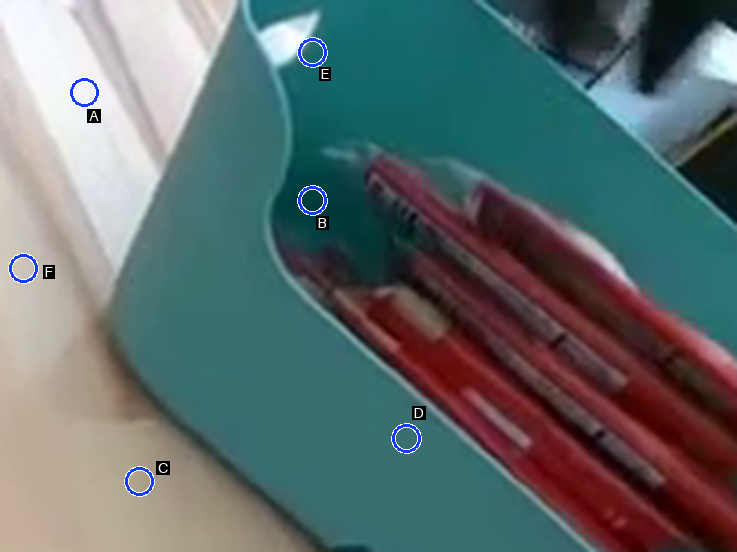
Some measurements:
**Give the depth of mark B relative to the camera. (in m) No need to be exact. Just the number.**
0.47

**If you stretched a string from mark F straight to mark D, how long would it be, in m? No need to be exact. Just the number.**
0.14

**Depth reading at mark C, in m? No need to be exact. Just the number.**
0.34

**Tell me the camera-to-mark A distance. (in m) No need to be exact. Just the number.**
0.48

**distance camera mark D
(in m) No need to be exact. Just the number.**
0.32

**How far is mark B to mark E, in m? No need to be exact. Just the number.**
0.06

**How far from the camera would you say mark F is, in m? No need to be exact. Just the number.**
0.38

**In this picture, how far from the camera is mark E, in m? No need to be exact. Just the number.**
0.43

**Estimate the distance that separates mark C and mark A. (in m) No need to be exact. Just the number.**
0.20

